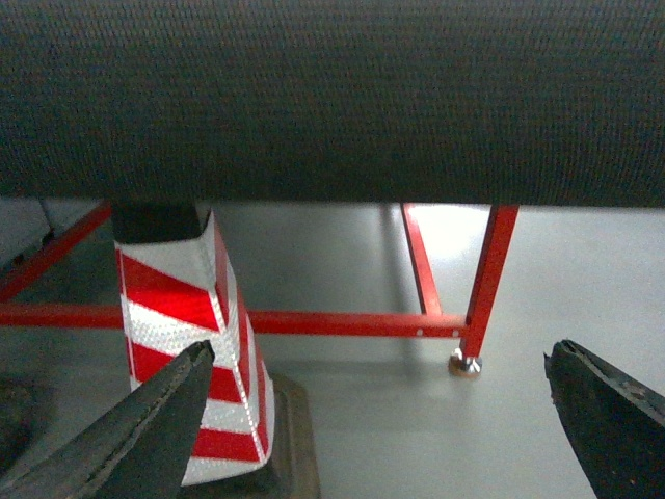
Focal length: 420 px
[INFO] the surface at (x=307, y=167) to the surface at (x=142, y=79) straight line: 5 cm
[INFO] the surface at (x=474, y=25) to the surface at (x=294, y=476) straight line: 78 cm
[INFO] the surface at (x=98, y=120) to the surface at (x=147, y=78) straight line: 2 cm
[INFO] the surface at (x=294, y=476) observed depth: 73 cm
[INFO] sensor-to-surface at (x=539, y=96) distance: 11 cm
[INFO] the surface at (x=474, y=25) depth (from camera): 10 cm
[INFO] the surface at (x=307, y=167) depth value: 12 cm
